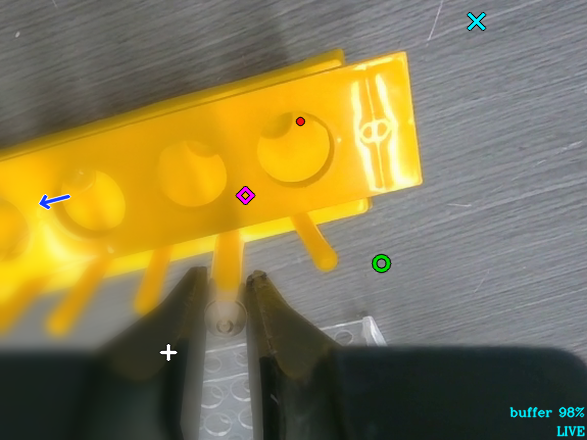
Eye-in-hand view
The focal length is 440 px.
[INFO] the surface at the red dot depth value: 13 centimeters
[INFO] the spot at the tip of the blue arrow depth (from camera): 12 centimeters
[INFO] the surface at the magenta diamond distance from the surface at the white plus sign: 6 centimeters
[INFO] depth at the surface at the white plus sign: 8 centimeters
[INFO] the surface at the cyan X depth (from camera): 21 centimeters
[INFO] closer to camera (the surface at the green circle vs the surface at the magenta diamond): The surface at the magenta diamond
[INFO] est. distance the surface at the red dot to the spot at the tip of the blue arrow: 8 centimeters
